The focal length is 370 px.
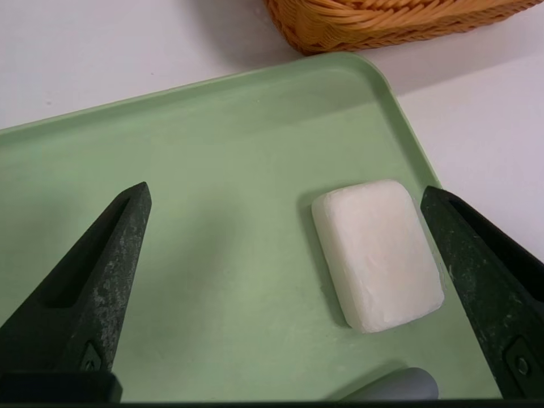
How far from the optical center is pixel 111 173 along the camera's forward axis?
8.61 inches

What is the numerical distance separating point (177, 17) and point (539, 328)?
27.8 cm

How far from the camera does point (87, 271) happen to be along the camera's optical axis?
8.3 centimetres

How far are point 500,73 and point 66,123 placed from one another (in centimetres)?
35.4

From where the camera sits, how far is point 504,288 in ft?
0.267

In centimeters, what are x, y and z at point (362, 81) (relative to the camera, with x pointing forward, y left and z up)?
(28.7, -7.0, 9.6)

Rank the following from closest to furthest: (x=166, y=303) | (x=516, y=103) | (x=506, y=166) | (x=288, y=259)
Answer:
(x=166, y=303) < (x=288, y=259) < (x=506, y=166) < (x=516, y=103)

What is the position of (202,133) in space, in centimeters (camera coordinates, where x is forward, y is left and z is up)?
(24.1, 4.7, 4.7)

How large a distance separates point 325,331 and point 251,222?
0.081m

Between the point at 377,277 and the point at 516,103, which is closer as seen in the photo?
the point at 377,277

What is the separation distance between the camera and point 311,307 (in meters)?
0.227

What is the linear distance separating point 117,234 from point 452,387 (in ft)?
0.780

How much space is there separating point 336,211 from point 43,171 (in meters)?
0.175

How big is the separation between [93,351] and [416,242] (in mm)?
200

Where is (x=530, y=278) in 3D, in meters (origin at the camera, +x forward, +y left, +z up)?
(0.084, -0.059, -0.017)

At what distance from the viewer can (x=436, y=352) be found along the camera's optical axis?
0.239m

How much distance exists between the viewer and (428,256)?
22.8cm

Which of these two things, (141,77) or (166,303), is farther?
(141,77)

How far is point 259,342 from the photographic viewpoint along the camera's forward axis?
0.699 ft

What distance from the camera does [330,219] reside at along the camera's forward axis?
0.220 metres

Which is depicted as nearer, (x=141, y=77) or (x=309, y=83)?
(x=141, y=77)

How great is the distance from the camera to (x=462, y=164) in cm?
29.1

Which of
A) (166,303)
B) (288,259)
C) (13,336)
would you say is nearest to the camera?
(13,336)
